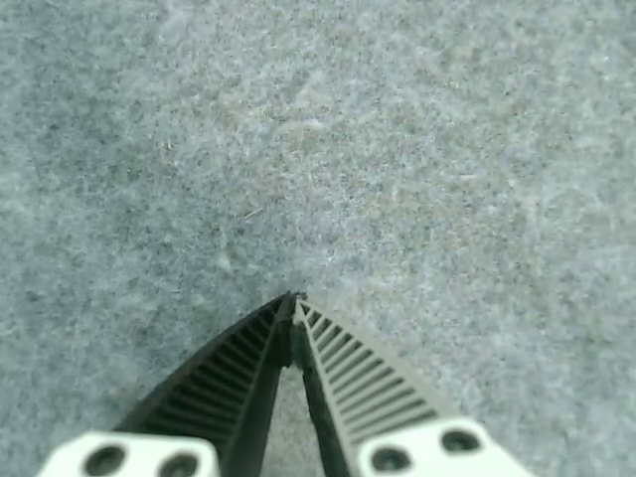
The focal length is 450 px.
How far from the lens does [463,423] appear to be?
0.071 metres

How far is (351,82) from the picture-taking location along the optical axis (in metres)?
0.142

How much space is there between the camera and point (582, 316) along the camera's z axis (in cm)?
13.4

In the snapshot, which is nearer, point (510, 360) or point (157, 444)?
point (157, 444)

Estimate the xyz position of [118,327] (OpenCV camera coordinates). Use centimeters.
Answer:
(-6.0, 2.7, 13.5)

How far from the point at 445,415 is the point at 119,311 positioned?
100 millimetres

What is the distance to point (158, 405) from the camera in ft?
0.268

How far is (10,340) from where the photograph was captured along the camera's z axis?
0.441 feet

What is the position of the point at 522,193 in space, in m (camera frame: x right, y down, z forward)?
(0.062, -0.013, 0.138)

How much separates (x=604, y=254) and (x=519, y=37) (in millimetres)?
73

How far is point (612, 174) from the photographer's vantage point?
13.8 cm

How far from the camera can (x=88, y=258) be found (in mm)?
137

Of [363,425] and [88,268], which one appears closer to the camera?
[363,425]

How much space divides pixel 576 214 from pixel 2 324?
0.579ft

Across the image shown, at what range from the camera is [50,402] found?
132 millimetres

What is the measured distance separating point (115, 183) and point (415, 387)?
4.24 inches

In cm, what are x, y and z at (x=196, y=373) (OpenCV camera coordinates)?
(-2.5, 2.8, 9.2)

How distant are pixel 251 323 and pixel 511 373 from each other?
7.8 cm

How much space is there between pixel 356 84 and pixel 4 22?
0.117 m

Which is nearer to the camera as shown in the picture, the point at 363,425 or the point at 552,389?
the point at 363,425

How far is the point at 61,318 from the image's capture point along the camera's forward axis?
0.443 feet
